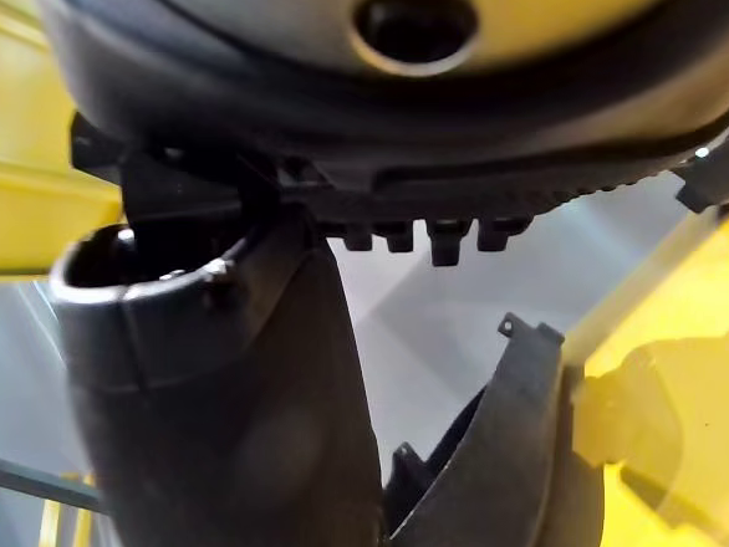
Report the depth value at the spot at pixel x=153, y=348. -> 5.7 cm, roughly.
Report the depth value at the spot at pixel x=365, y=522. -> 8.1 cm, roughly.
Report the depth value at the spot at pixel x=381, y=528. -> 8.6 cm, roughly.
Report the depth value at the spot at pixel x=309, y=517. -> 6.9 cm, roughly.
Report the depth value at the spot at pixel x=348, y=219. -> 7.9 cm, roughly.
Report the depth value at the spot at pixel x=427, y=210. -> 7.5 cm, roughly.
